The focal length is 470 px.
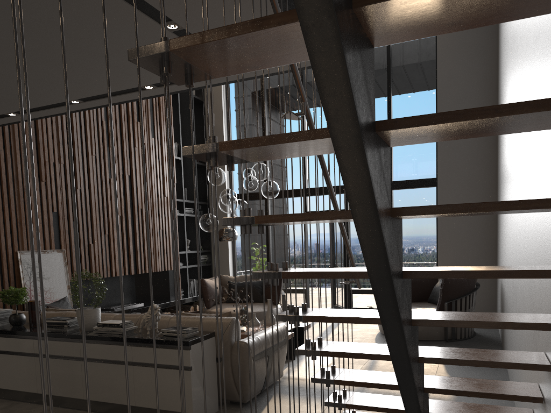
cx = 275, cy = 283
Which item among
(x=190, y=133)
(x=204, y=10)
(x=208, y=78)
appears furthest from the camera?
(x=190, y=133)

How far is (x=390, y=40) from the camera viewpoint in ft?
4.02

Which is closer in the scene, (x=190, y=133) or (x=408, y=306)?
(x=408, y=306)

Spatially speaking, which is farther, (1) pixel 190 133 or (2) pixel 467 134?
(1) pixel 190 133

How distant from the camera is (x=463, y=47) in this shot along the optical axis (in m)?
8.02

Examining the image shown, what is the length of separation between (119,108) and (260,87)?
11.1 ft

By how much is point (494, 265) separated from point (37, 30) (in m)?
7.62

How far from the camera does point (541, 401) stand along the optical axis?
2.27m

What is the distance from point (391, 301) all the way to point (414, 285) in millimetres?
6193

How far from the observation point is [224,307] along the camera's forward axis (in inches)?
304

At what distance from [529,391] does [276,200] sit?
26.2ft

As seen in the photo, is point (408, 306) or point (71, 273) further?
point (71, 273)

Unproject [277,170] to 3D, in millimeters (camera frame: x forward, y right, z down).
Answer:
(9840, 51, -2350)

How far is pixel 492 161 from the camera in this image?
26.3 ft

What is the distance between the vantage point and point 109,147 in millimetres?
7251

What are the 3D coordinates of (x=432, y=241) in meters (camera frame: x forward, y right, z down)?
(8.76, 2.92, -0.78)

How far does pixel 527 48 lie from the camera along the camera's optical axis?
3110 mm

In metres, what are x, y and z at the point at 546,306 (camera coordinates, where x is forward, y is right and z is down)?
(2.18, 1.26, 0.11)

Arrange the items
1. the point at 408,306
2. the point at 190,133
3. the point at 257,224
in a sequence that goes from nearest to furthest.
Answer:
the point at 257,224, the point at 408,306, the point at 190,133

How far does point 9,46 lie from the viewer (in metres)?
2.76

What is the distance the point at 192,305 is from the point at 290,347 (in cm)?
394

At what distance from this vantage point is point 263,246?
10.1m

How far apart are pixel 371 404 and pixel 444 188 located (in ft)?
21.1
